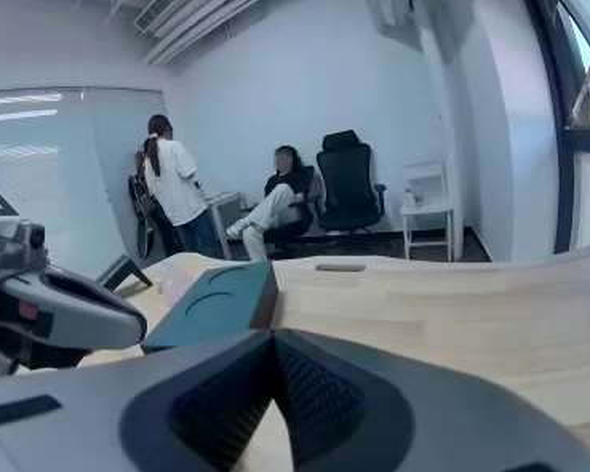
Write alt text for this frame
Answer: Wide-angle gripper view across a wooden table toward two people in a white office.
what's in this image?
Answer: A gripper's grey jaws over a light wooden table with a dark teal box and another grey device on it, while one person stands and another sits in an office chair in the white room behind.
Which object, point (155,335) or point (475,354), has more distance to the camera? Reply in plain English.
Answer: Point (155,335), I'd say.
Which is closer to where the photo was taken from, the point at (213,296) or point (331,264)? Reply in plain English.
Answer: The point at (213,296), I think.
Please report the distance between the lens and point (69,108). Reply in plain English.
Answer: Somewhere near 1733 mm.
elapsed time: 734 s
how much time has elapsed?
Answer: 734 s have elapsed.
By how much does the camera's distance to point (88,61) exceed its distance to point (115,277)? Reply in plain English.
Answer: by 1201 mm
